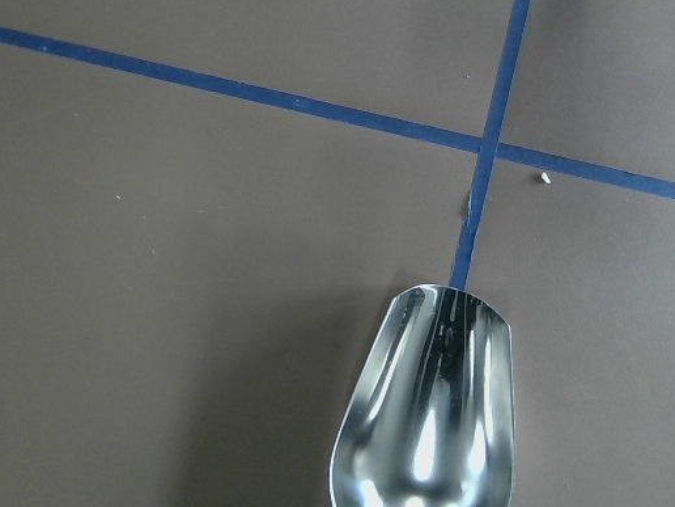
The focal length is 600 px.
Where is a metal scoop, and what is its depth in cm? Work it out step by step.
Location: (429, 401)
Opposite edges: (352, 395), (513, 395)
Size in pixels = 513 - 352 = 161 px
Actual size ≈ 9.2 cm
Depth = focal length × actual size / size in pixels = 600 × 9.2 / 161 = 34.3 cm
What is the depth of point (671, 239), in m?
0.37
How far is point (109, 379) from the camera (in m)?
0.36
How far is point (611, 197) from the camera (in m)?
0.37
